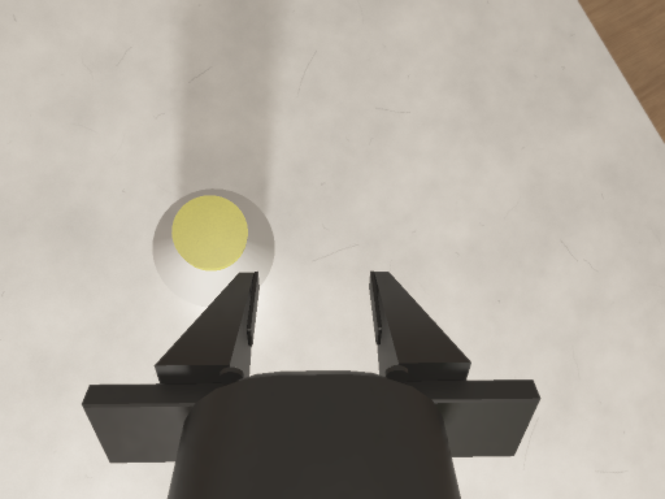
Operator: Which of pixel (257,334) or the bottle near (211,243) is the shorter distance from the camera?
Robot: bottle near (211,243)
Operator: I'd like the distance from the camera to pixel (311,291). I need it in metres. Leave out the unit.
Robot: 0.384
Operator: Now find how far the bottle near (211,243) is from pixel (311,291). I need it in metres. Leave out the unit.
Robot: 0.184
Operator: Give an estimate of the distance between pixel (257,140) and pixel (209,144). I need it in metres. Leave out the unit.
Robot: 0.036
Operator: What depth does the camera see pixel (147,112) at in metres? Leave out the unit.
Robot: 0.377
Operator: Any idea how far pixel (312,87) is from pixel (147,112) in metres? Leave out the unit.
Robot: 0.126
Operator: Camera distance of pixel (257,140) in metres? Leave out the unit.
Robot: 0.390
